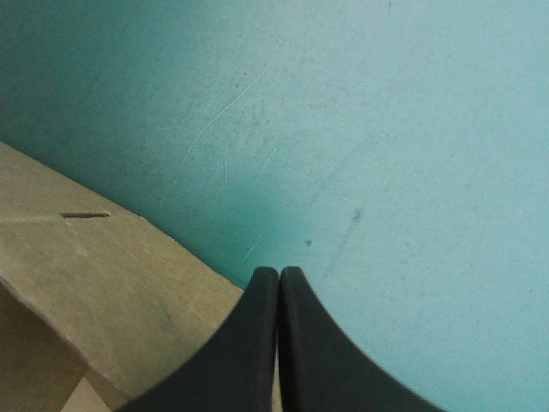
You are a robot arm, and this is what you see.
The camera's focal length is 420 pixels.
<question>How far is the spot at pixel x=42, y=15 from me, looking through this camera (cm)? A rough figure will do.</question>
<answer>I'd say 27 cm.</answer>
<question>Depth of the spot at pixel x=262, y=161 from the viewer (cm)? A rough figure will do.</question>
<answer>I'd say 28 cm.</answer>
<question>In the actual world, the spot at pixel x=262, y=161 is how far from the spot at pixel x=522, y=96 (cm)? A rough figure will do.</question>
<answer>Straight line: 18 cm.</answer>
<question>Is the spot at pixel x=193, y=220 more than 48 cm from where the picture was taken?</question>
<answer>No</answer>
